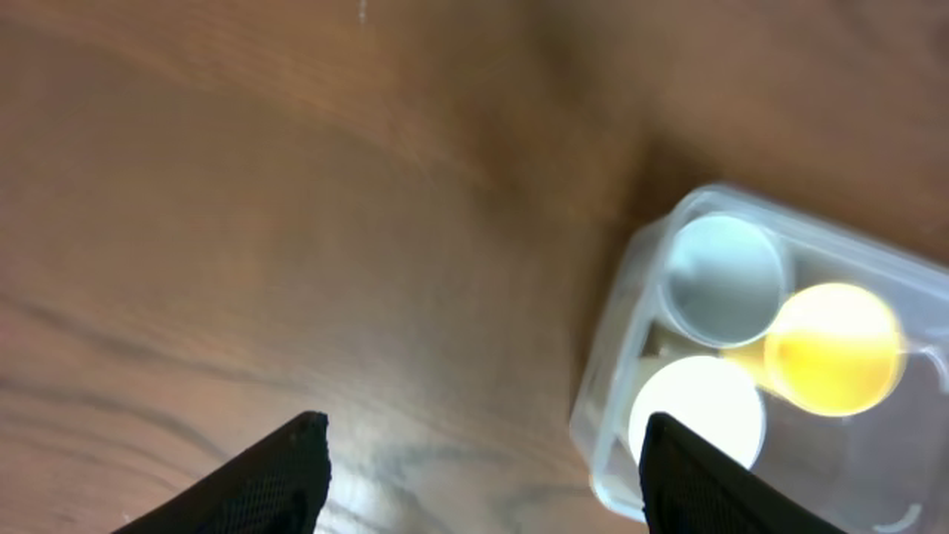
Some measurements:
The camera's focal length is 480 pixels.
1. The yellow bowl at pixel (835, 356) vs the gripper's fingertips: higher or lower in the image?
Higher.
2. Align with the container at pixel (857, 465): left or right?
right
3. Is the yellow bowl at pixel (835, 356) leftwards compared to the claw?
Nope.
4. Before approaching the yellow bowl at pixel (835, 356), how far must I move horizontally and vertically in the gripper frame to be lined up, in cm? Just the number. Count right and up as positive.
[21.6, -10.2]
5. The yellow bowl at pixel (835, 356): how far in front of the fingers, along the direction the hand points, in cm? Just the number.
16.5
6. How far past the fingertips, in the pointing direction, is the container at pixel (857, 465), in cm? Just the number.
19.4
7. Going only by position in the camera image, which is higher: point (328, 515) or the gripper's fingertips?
The gripper's fingertips.
